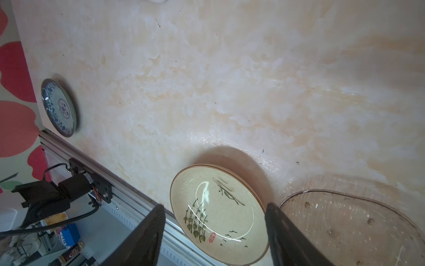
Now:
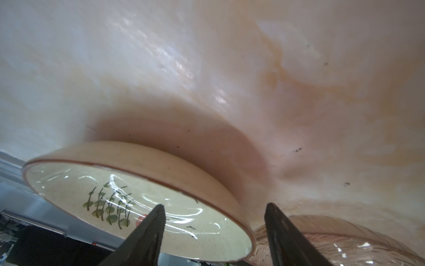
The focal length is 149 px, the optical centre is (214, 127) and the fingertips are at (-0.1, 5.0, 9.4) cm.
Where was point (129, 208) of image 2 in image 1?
[204, 227]
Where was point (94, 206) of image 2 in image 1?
[188, 221]
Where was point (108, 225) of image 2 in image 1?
[194, 237]
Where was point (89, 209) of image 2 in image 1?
[186, 222]
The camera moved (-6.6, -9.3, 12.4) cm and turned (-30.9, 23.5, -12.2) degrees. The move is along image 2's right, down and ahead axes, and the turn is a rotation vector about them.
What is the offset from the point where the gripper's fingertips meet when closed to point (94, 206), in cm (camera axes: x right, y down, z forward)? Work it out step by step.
In image 1: (188, 221)
Lens distortion: small
With the camera's turn undone = (188, 221) rotated by (30.9, -23.5, 12.2) degrees = (113, 123)
Shift in y = 123 - 206 = -83 px
Pixels from centre = 123 - 127 = -4 px
Depth = (focal length * move down - pixels from centre * move ahead) / shift = (149 * (-9.3) - (-4) * 12.4) / (-83) = (-1385.7 - (-49.6)) / (-83) = -1336.1 / (-83) = 16.1 cm
Right of the camera ~ -13.1 cm
Down from the camera ~ 8.1 cm
From the fingertips = (right, down, depth) - fingertips = (-13.1, 8.1, 16.1) - (-0.1, 5.0, 9.4) = (-13.0, 3.1, 6.7) cm
Would the fingertips close on that exact spot? no
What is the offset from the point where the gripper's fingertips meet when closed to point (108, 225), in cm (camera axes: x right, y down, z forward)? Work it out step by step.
In image 1: (194, 237)
Lens distortion: small
With the camera's turn undone = (194, 237) rotated by (30.9, -23.5, 12.2) degrees = (120, 137)
Shift in y = 137 - 225 = -88 px
Pixels from centre = 137 - 127 = 10 px
Depth = (focal length * move down - pixels from centre * move ahead) / shift = (149 * (-9.3) - 10 * 12.4) / (-88) = (-1385.7 - 124) / (-88) = -1509.7 / (-88) = 17.2 cm
Right of the camera ~ -12.3 cm
Down from the camera ~ 10.7 cm
From the fingertips = (right, down, depth) - fingertips = (-12.3, 10.7, 17.2) - (-0.1, 5.0, 9.4) = (-12.2, 5.7, 7.8) cm
Would the fingertips close on that exact spot? no
